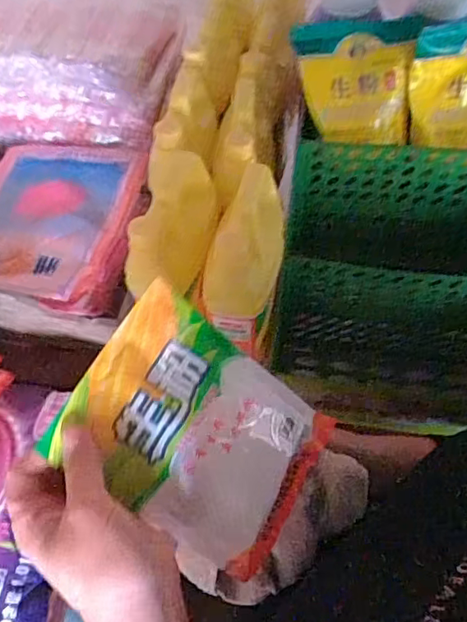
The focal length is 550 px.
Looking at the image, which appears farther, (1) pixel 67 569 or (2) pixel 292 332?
(2) pixel 292 332

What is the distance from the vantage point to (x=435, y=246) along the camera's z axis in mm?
598

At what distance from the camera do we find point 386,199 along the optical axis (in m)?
0.59

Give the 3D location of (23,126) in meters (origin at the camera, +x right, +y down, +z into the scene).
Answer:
(-0.305, -0.265, 0.828)

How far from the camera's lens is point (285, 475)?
0.38 meters

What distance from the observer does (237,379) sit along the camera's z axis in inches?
15.04

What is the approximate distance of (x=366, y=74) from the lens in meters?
0.56

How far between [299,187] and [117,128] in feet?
1.07

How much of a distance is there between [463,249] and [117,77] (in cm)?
48.5

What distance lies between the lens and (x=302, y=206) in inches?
24.14

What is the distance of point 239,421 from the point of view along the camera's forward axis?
1.206 ft

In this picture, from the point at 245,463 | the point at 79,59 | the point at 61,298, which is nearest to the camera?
the point at 245,463

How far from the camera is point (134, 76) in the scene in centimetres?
75.2

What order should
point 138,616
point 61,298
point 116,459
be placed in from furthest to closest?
point 61,298 > point 116,459 > point 138,616

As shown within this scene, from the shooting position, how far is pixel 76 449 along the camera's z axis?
317mm

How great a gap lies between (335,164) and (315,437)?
300 millimetres

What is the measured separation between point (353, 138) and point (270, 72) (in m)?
0.14

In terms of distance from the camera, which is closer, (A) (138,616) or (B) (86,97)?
(A) (138,616)

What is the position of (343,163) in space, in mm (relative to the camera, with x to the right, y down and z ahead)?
(111, -147, 573)

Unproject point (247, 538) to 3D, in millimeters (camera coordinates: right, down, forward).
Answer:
(10, 154, 360)

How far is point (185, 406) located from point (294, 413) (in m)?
0.09

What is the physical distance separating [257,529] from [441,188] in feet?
1.28
